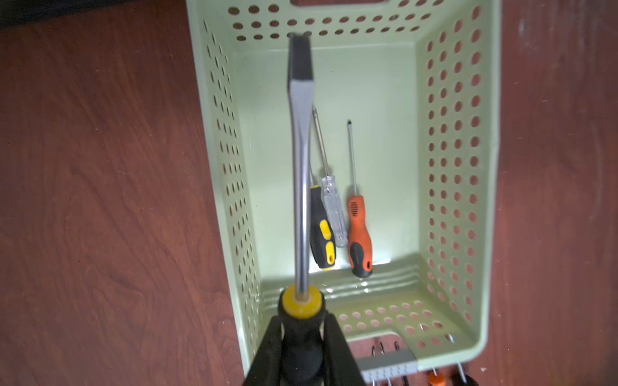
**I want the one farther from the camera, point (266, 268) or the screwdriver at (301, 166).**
Point (266, 268).

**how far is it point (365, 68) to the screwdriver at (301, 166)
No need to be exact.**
219 mm.

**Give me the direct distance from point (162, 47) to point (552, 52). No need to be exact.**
431 mm.

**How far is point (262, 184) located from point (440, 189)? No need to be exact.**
188 mm.

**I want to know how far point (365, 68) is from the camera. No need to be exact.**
233 mm.

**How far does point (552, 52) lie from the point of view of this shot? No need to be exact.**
251 mm.

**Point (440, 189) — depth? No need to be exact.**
224 mm.

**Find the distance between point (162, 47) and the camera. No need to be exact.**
214 mm.

